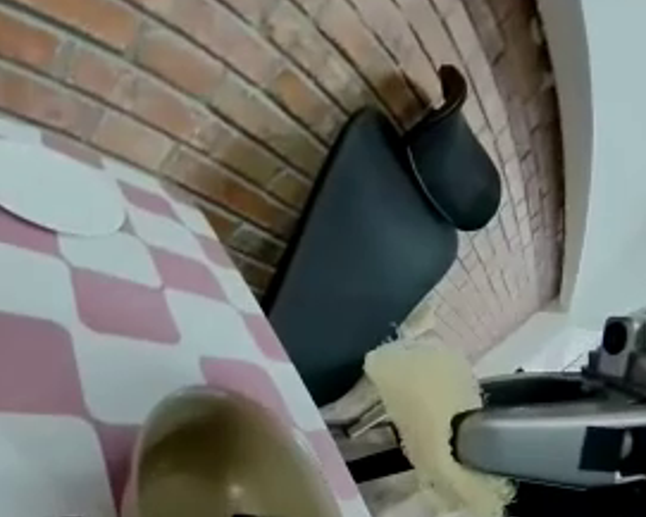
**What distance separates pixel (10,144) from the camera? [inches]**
10.4 in

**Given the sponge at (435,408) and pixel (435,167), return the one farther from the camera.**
pixel (435,167)

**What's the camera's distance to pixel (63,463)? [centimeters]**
10.9 cm

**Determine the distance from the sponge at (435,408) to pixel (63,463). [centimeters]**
16.4 cm

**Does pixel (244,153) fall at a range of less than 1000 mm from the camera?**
yes

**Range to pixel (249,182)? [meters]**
0.604 m

